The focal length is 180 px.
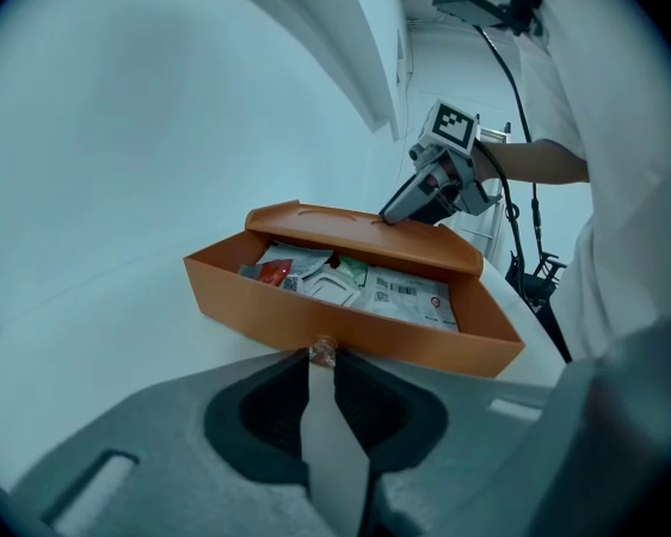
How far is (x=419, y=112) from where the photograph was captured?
4.975 ft

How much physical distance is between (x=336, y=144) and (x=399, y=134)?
131.5 cm

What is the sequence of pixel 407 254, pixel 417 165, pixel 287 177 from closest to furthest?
pixel 407 254
pixel 417 165
pixel 287 177

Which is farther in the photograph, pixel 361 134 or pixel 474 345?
pixel 361 134

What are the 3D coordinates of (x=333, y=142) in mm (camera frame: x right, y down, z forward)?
(-2, -561, 705)

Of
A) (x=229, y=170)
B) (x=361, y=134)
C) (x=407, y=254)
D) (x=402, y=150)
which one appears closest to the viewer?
(x=407, y=254)

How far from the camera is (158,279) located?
20.2 cm

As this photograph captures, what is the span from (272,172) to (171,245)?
32.4 cm

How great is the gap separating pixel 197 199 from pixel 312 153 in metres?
0.462

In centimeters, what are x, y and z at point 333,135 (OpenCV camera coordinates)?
(-0.1, -58.6, 68.6)

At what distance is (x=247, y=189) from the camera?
1.283ft

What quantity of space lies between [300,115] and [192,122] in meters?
0.356

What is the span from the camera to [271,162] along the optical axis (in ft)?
1.412

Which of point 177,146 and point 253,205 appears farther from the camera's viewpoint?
point 253,205

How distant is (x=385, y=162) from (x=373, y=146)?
37.2 cm

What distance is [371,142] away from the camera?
1.294 meters

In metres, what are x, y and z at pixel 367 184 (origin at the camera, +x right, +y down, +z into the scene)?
(0.292, -0.761, 1.536)

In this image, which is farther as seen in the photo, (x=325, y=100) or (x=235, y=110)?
(x=325, y=100)

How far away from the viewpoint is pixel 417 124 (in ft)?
5.173

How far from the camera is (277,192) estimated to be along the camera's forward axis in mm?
501

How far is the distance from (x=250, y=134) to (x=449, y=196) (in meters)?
0.431

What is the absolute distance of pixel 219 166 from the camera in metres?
0.297

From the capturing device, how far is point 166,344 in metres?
0.135
